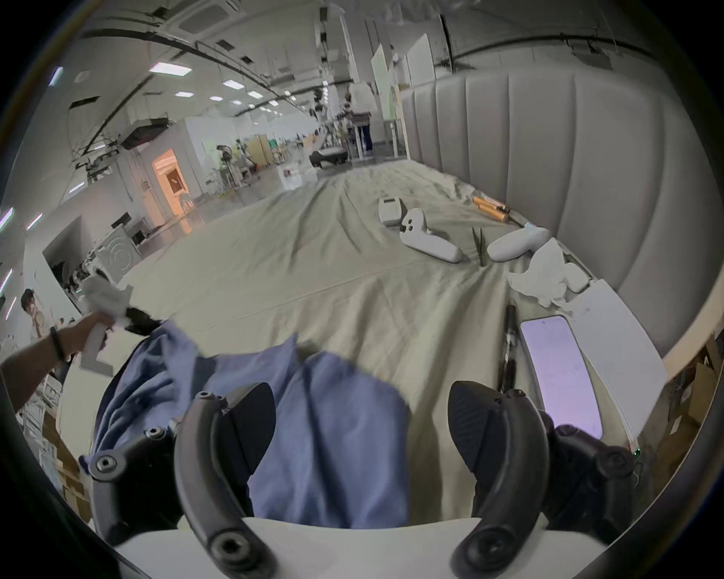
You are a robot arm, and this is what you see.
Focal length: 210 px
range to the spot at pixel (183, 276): 48.5 centimeters
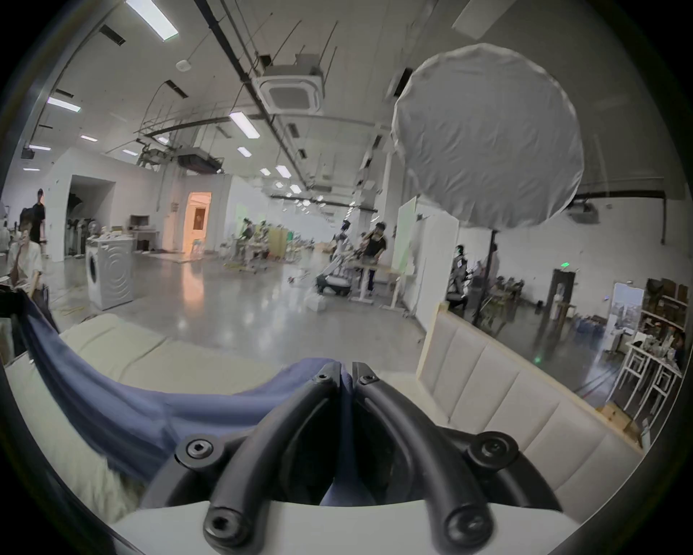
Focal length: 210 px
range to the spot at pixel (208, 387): 52.2 centimeters
